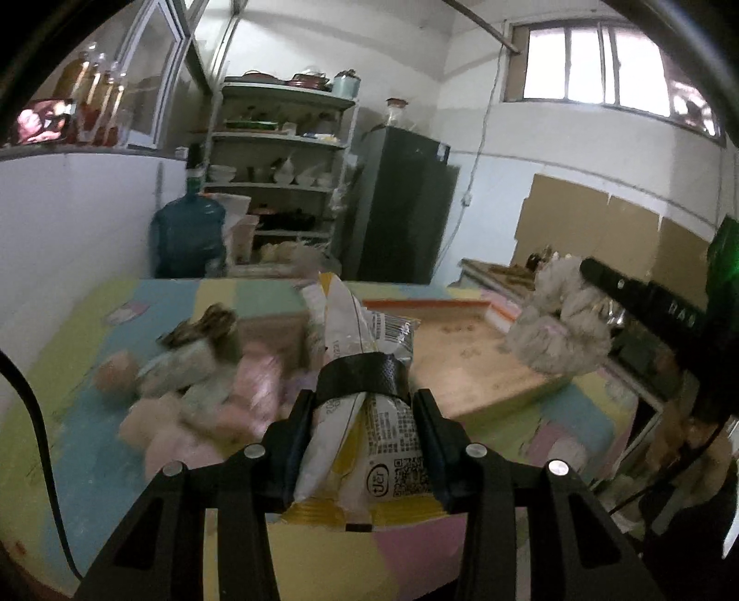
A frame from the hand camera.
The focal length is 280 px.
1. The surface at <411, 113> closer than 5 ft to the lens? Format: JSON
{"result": false}
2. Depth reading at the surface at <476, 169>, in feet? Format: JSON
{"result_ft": 6.0}
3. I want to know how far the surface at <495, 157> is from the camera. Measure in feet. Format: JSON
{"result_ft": 5.5}
